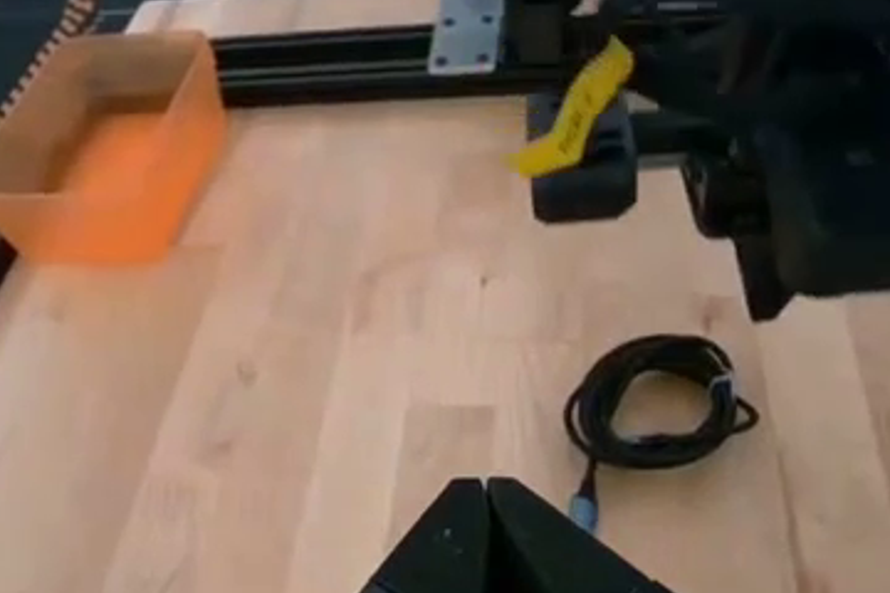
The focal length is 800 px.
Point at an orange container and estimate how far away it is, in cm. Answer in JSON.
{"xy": [85, 211], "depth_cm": 49.7}
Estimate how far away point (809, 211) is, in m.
0.201
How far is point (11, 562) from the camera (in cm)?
41.3
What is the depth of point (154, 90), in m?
0.618
